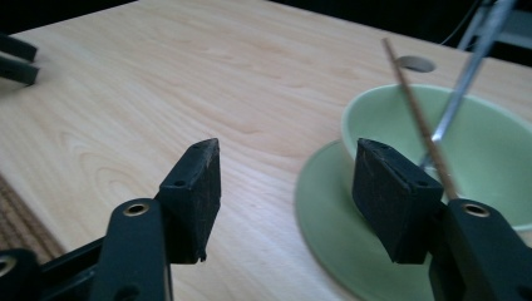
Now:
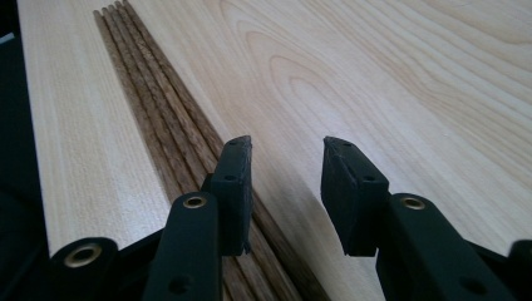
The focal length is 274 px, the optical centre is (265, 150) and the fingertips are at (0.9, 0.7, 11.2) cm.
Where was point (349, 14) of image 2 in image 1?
[155, 129]
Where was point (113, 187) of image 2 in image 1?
out of view
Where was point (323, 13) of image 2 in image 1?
[137, 131]
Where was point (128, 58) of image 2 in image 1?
out of view
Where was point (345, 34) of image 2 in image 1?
[151, 144]
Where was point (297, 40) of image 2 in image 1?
[118, 154]
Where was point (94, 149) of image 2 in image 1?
out of view
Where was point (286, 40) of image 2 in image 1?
[110, 155]
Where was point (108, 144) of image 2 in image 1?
out of view
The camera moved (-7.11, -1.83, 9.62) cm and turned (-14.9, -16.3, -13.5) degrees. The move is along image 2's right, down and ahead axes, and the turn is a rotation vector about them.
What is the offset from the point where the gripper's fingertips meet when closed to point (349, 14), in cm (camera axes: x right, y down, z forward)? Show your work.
Same point in image 1: (155, 129)
Lens distortion: small
Corrected for the turn = (155, 129) rotated by (14.9, 16.3, 13.5) degrees = (250, 42)
Parallax in x = 250 - 349 = -99 px
Pixels from centre = 250 - 265 = -15 px
Depth = (focal length * move right - pixels from centre * move ahead) / parallax = (274 * (-7.11) - (-15) * 9.62) / (-99) = (-1948.14 - (-144.3)) / (-99) = -1803.84 / (-99) = 18.2 cm
Right of the camera = (x - centre x) * depth / focal length = (349 - 265) * 18.2 / 274 = 5.6 cm
Down from the camera = (y - centre y) * depth / focal length = (14 - 150) * 18.2 / 274 = -9.0 cm
Offset = (right, down, depth) - fingertips = (5.6, -9.0, 18.2) - (0.9, 0.7, 11.2) = (4.7, -9.7, 7.0) cm
Between the fingers? no
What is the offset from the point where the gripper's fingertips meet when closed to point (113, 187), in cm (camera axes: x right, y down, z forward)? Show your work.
Same point in image 1: out of view, so can't triangulate
Depth ~ 12.7 cm
Right of the camera = (x - centre x) * depth / focal length = (113 - 265) * 12.7 / 274 = -7.0 cm
Down from the camera = (y - centre y) * depth / focal length = (187 - 150) * 12.7 / 274 = 1.7 cm
Offset = (right, down, depth) - fingertips = (-7.0, 1.7, 12.7) - (0.9, 0.7, 11.2) = (-7.9, 1.0, 1.5) cm
Between the fingers? no
